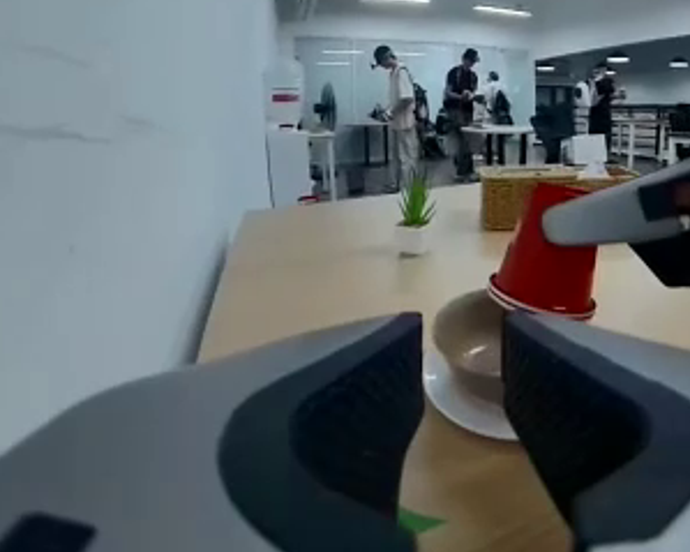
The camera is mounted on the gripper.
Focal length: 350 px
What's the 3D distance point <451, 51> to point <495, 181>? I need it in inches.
193.7 inches

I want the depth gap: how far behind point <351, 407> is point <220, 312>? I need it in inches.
14.5 inches

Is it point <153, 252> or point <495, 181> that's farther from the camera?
Point <495, 181>

